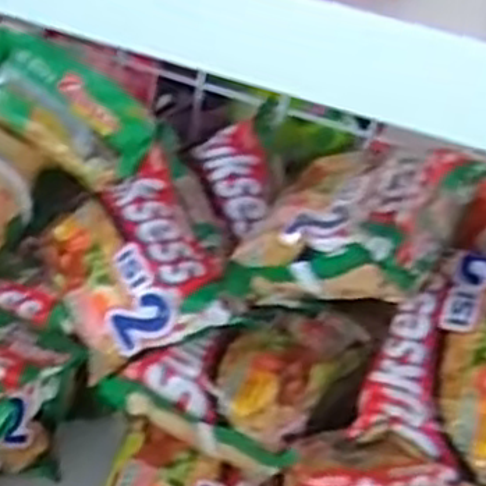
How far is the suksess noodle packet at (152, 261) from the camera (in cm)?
60.6
